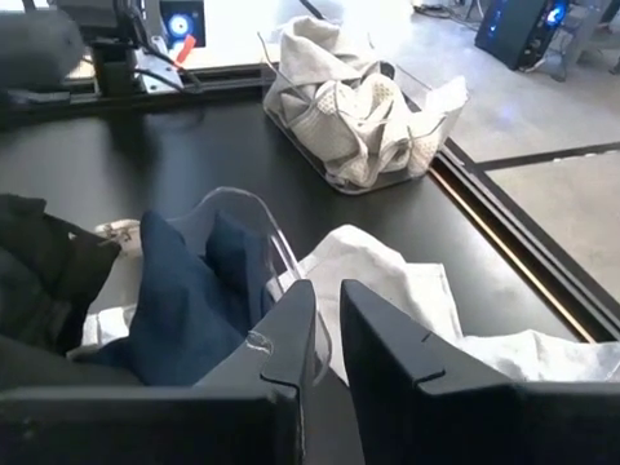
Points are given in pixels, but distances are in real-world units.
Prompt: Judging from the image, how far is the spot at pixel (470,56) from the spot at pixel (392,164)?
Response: 303.3 centimetres.

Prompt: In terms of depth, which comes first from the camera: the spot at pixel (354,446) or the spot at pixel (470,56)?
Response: The spot at pixel (354,446).

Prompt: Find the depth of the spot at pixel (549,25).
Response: 279.8 centimetres.

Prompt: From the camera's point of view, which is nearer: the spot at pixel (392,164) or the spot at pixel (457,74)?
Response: The spot at pixel (392,164).

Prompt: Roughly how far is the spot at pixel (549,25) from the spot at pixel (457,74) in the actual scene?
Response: 68.5 centimetres.

